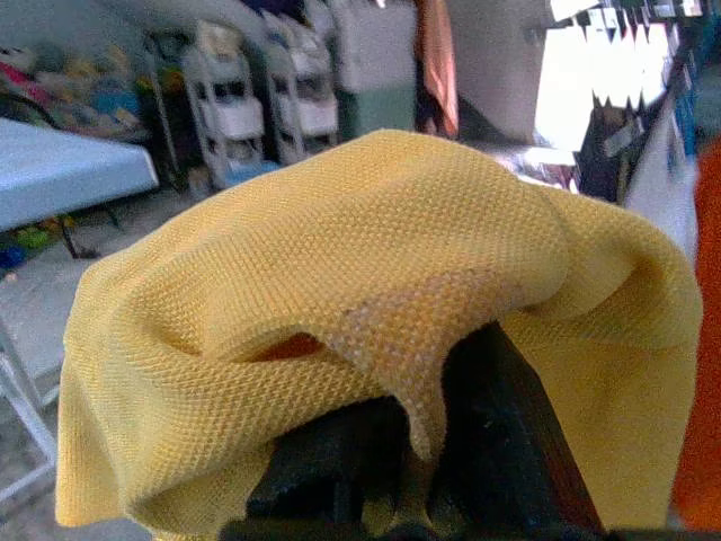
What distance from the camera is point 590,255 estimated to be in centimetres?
6.8

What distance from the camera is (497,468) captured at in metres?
0.056

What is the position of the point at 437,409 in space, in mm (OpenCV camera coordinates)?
(10, 18, 58)

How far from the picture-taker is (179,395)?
6.1 centimetres

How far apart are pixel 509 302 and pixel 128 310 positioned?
2.22 inches

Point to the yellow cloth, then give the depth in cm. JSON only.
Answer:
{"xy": [372, 303], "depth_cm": 5.6}

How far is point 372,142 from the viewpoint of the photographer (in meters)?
0.079

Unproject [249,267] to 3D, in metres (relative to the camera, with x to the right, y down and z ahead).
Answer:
(-0.016, 0.000, 0.065)

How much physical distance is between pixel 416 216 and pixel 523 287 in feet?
0.056

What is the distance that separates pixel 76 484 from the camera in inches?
4.36

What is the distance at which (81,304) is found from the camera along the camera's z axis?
102 millimetres

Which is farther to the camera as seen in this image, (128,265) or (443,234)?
(128,265)

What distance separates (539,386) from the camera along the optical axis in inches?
2.51

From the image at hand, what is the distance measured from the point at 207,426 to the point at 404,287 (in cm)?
3.1

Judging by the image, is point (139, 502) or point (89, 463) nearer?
point (139, 502)

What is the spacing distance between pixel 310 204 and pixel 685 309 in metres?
0.063

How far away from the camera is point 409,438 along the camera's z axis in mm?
62

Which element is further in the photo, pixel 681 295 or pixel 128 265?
pixel 128 265
